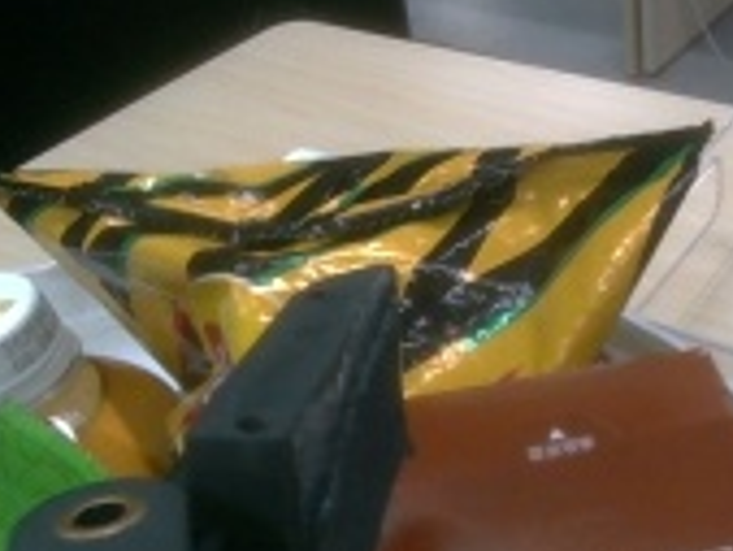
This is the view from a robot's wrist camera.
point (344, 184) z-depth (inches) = 8
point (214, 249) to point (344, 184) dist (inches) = 1
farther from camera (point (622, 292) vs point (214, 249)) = point (214, 249)
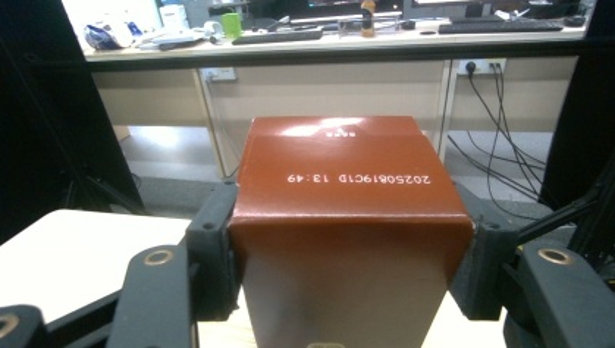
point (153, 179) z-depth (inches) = 76
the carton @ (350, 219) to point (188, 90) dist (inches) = 69
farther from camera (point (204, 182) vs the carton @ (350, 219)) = point (204, 182)
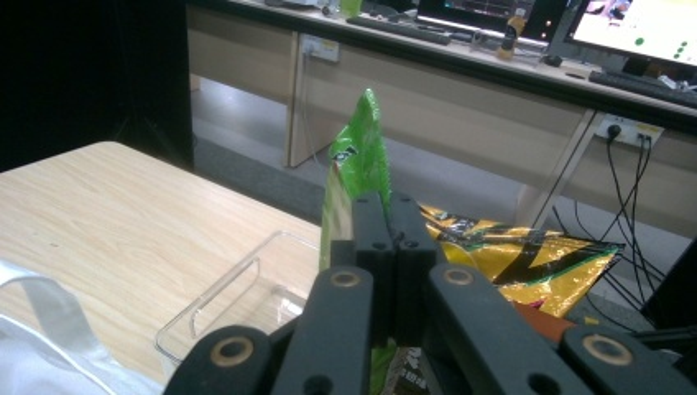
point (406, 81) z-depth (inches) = 57
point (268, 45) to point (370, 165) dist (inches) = 65
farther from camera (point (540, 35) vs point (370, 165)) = point (540, 35)
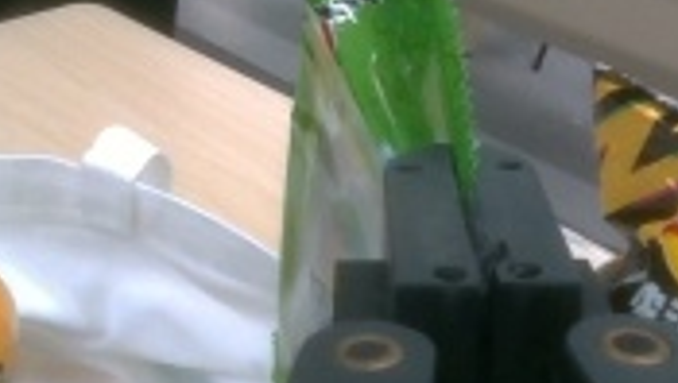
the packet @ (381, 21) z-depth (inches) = 6
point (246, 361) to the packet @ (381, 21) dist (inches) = 9
